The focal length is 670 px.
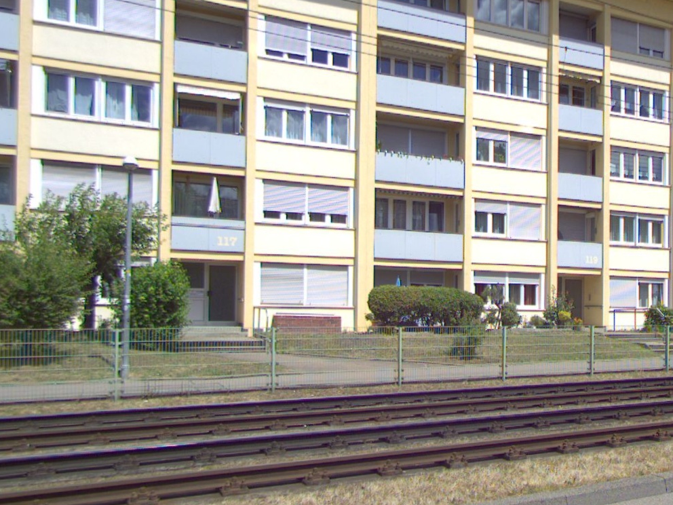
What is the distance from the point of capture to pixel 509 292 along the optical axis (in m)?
25.6

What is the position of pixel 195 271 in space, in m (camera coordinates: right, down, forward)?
(-4.55, 0.63, 23.28)

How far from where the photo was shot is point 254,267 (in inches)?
897

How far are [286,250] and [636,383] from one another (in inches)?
536

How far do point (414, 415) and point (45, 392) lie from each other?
5.74 m

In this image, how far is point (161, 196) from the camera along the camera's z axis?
21964 millimetres

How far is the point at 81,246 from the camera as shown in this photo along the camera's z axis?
1697 cm

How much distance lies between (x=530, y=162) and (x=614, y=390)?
15.6 meters

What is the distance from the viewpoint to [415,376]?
13377 millimetres

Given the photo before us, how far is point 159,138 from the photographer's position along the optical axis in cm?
2210

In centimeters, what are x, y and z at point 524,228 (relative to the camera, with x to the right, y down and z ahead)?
(732, -94, 2548)

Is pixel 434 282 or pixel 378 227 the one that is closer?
pixel 434 282

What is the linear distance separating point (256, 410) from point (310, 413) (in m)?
1.44

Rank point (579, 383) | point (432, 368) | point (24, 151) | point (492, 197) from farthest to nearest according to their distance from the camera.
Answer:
1. point (492, 197)
2. point (24, 151)
3. point (432, 368)
4. point (579, 383)

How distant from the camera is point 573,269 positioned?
26.9m

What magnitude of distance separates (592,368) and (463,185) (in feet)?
35.7

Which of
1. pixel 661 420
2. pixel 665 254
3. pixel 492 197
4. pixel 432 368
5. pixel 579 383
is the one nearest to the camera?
pixel 661 420

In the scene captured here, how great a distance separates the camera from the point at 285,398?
10971mm

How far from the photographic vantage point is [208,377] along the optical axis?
13.8 meters

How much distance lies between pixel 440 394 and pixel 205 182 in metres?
14.1

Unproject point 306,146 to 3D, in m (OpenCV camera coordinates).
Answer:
(-0.90, -3.42, 23.41)

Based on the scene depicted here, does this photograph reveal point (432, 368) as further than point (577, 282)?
No

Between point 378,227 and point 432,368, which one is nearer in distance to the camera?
point 432,368
